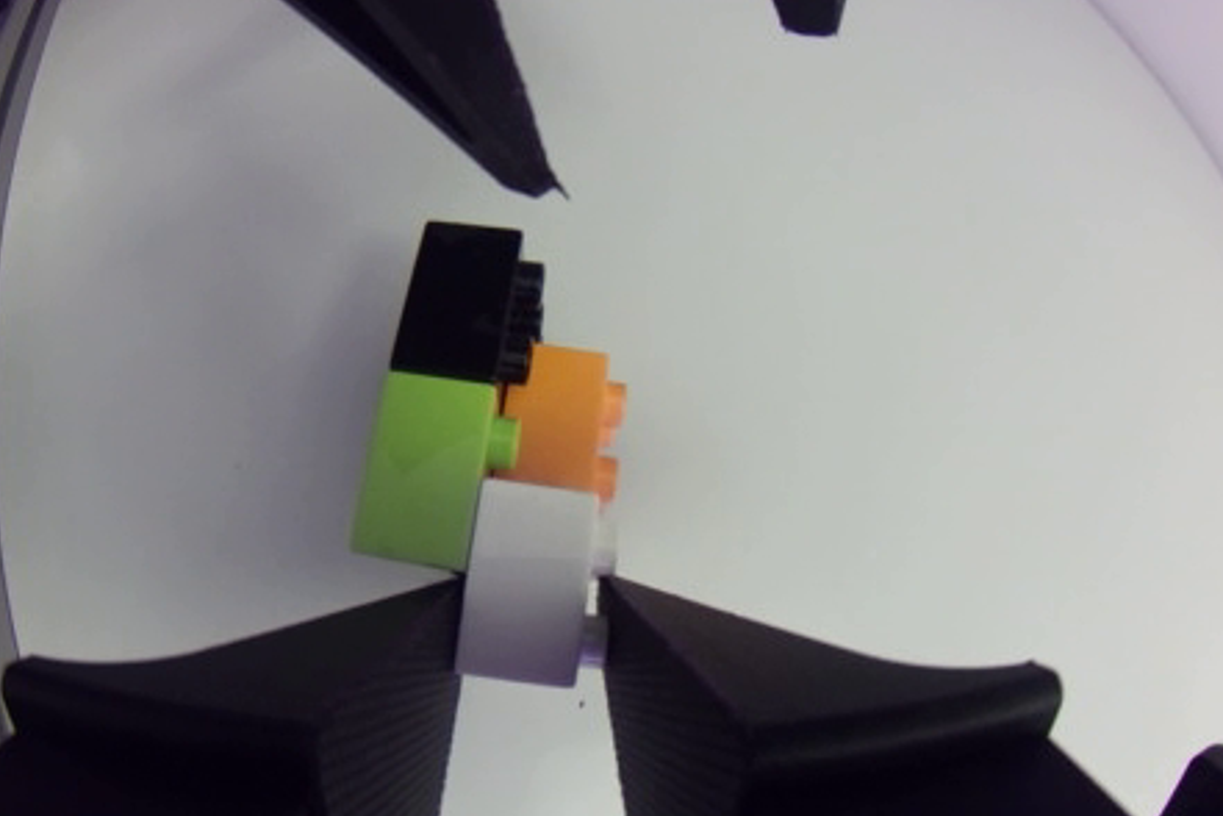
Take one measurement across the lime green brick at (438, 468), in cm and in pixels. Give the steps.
Physical size ≈ 3.3 cm
Edges: (422, 561), (454, 380)
Apparent size = √((454 − 422)² + (561 − 380)²) = 184 px
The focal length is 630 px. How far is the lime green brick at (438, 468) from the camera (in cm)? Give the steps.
Depth = focal length × physical size / apparent size = 630 × 3.3 / 184 = 11.3 cm
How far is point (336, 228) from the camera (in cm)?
18.9
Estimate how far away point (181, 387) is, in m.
0.170
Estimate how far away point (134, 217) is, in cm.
18.9
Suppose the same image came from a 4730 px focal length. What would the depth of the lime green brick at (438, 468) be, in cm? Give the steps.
Depth = focal length × physical size / apparent size = 4730 × 3.3 / 184 = 84.8 cm
